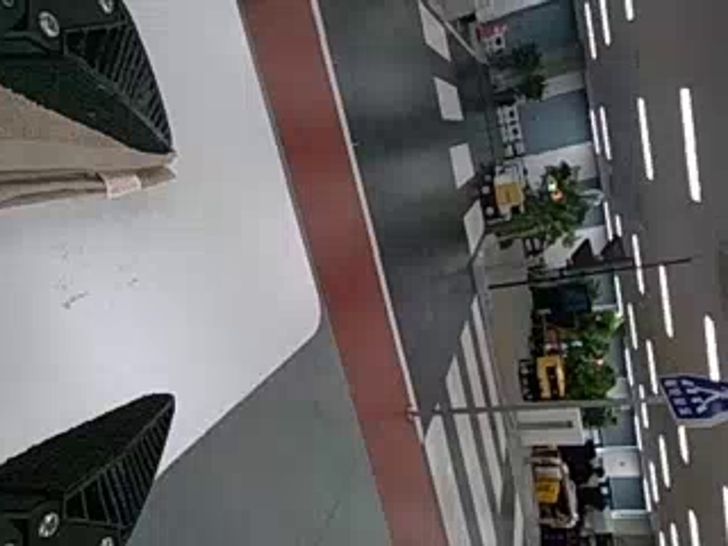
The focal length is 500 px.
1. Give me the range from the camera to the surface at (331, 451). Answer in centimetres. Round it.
226 centimetres from the camera.
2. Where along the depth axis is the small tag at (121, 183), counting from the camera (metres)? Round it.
The camera is 0.34 metres from the small tag at (121, 183).
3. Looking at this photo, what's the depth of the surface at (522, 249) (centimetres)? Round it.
About 954 centimetres from the camera.
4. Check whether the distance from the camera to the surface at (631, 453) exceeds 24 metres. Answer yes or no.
No.
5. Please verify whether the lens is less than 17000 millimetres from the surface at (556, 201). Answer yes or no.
Yes.
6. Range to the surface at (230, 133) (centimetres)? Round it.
Estimated at 50 centimetres.
